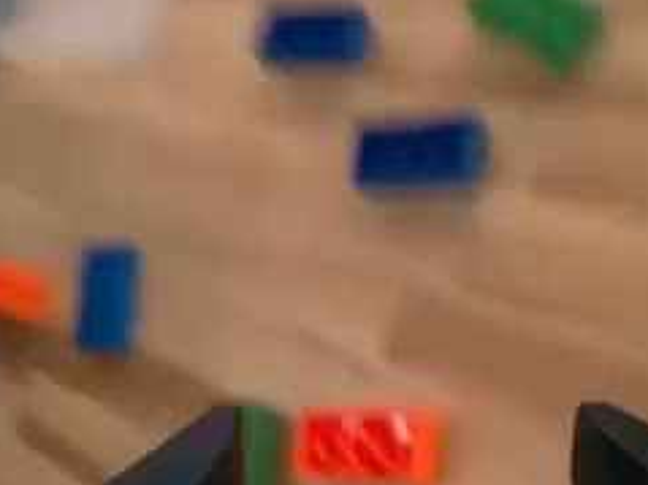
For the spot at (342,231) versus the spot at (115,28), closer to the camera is the spot at (342,231).
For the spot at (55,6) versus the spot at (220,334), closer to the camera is the spot at (220,334).
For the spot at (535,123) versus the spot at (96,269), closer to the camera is the spot at (535,123).
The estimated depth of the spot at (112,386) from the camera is 51.8 cm.
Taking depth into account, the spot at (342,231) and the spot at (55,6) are 35.5 cm apart.
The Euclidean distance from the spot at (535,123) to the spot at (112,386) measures 28.5 cm.
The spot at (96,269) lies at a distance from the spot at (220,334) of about 10.7 cm.
